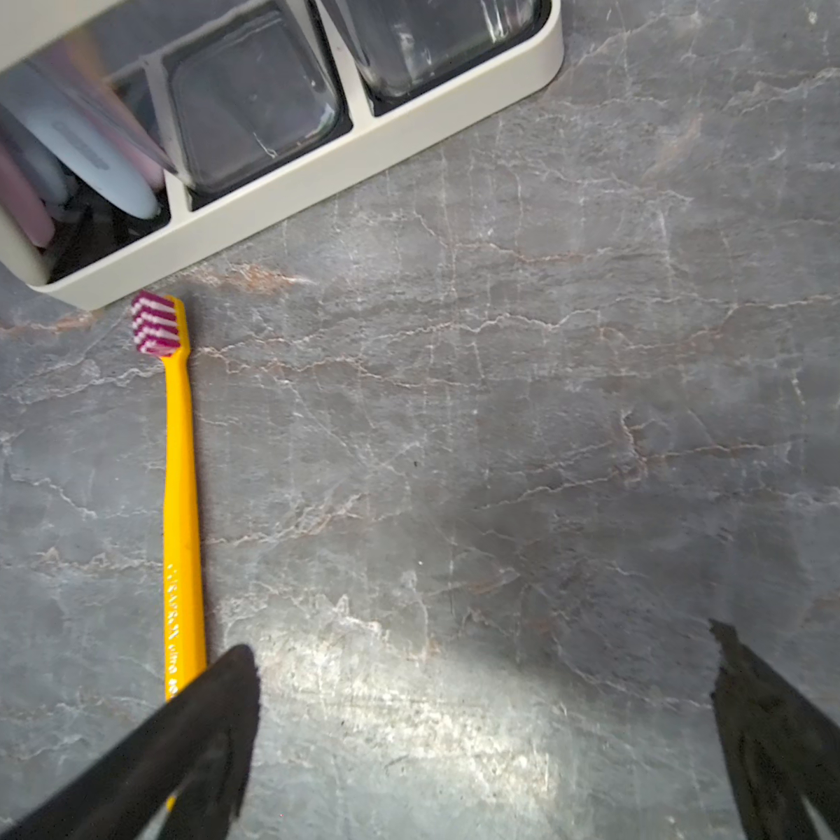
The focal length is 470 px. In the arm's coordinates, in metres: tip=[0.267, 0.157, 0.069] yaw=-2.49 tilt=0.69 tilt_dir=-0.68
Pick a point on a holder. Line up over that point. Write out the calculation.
Holder: pixel (318, 182)
Spot straight below the gripper: (519, 616)
Offset right in the picture ≈ -0.075 m
Offset up in the picture ≈ 0.145 m
Picture right, in the arm's axes = (cos(yaw), sin(yaw)) = (cos(-2.49), sin(-2.49)) = (-0.795, -0.606)
Picture up, in the arm's axes = (-sin(yaw), cos(yaw)) = (0.606, -0.795)
Move = offset right × picture right + offset up × picture up = -0.075 × (-0.795, -0.606) + 0.145 × (0.606, -0.795) = (0.147, -0.070) m
New position = tip + move = (0.267, 0.157) + (0.147, -0.070) = (0.414, 0.087) m
Length of the move = √(0.147² + (-0.070)²) = 0.163 m
Lined up before the move (within 0.02 m)? 0.163 ≥ 0.02, so no
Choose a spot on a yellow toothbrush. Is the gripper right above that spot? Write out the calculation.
Yellow toothbrush: pixel (183, 473)
Spot straight below the gripper: (519, 616)
Offset right in the picture ≈ -0.124 m
Offset up in the picture ≈ 0.042 m
Picture right, in the arm's axes = (cos(yaw), sin(yaw)) = (cos(-2.49), sin(-2.49)) = (-0.795, -0.606)
Picture up, in the arm's axes = (-sin(yaw), cos(yaw)) = (0.606, -0.795)
Move = offset right × picture right + offset up × picture up = -0.124 × (-0.795, -0.606) + 0.042 × (0.606, -0.795) = (0.124, 0.042) m
New position = tip + move = (0.267, 0.157) + (0.124, 0.042) = (0.391, 0.199) m
Length of the move = √(0.124² + 0.042²) = 0.131 m
Lined up (within 0.02 m)? 0.131 ≥ 0.02, so no
